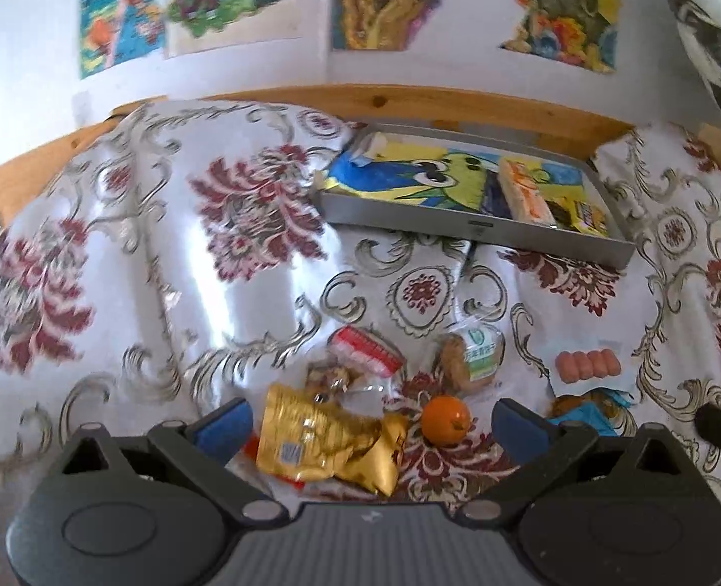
Looking through the camera, point column 461, row 15 is about 0.495 m away.
Out of point column 168, row 318 and point column 473, row 470, the one further from the camera is point column 168, row 318.
A string stretched from point column 168, row 318 to point column 461, row 15 would measure 0.631 m.
Compared with point column 637, row 283, point column 566, row 35 is farther from the lens by 0.158 m.
For point column 266, row 358 versus point column 311, row 469, closer to the camera is point column 311, row 469.
